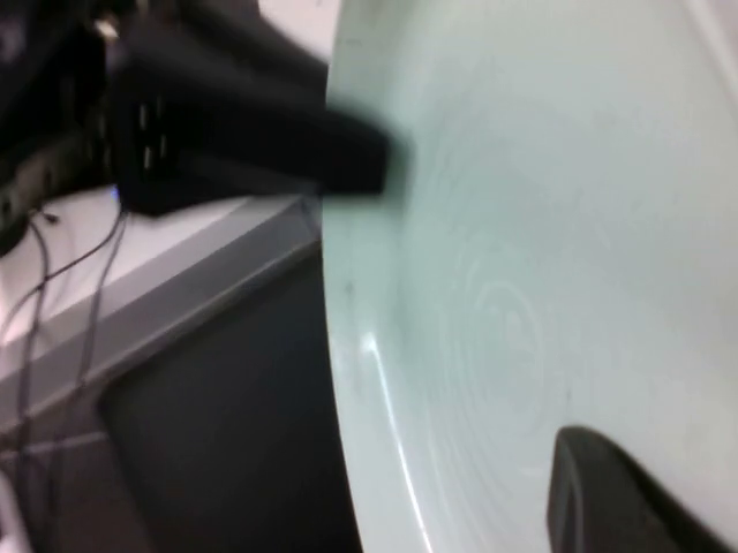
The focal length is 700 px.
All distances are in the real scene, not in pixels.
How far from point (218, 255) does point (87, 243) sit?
0.147 meters

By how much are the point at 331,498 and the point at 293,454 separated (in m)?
0.057

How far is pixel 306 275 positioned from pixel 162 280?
0.491ft

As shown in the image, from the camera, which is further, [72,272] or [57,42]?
[72,272]

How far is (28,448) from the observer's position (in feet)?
2.245

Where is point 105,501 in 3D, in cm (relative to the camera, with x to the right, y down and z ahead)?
(-22.4, 18.0, 60.7)

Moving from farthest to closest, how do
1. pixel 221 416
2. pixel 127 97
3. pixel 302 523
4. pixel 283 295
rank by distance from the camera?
pixel 283 295
pixel 221 416
pixel 302 523
pixel 127 97

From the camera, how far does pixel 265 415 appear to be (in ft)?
2.028

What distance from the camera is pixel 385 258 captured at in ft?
0.701

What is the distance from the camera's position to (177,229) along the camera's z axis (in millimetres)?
741

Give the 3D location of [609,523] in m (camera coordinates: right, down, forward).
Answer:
(0.029, 0.028, 0.084)

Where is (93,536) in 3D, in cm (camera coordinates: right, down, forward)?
(-22.6, 20.2, 58.5)

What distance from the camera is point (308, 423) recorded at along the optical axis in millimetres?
596

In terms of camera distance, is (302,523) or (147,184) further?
(302,523)

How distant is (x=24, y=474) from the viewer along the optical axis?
0.660m

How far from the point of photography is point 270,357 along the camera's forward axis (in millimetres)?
669

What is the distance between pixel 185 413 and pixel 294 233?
24.1cm

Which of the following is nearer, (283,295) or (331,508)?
(331,508)

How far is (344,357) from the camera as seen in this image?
0.759ft

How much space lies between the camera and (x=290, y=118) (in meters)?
0.161

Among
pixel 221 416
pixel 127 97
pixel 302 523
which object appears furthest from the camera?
pixel 221 416

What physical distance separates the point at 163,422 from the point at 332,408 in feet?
0.556
